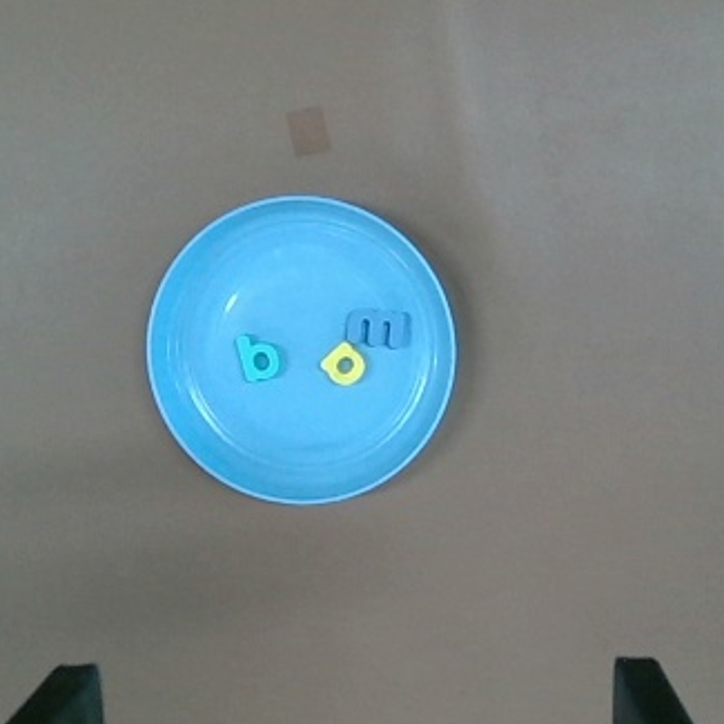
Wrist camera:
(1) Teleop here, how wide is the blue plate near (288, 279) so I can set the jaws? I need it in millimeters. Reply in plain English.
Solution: Somewhere near 197 mm.
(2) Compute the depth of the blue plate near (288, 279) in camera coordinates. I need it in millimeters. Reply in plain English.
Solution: 567 mm, roughly.
